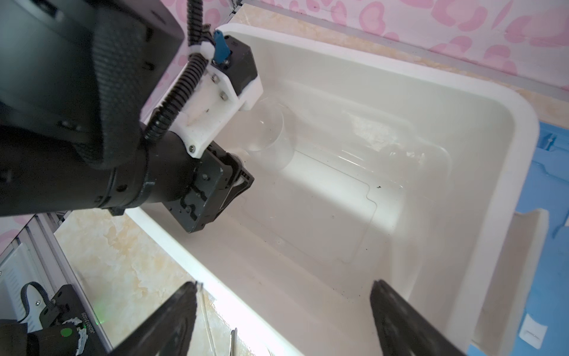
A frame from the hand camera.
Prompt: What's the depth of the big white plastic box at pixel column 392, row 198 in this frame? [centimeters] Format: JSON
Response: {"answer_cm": 30.2}

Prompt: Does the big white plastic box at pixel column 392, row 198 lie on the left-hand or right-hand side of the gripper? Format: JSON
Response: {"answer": "right"}

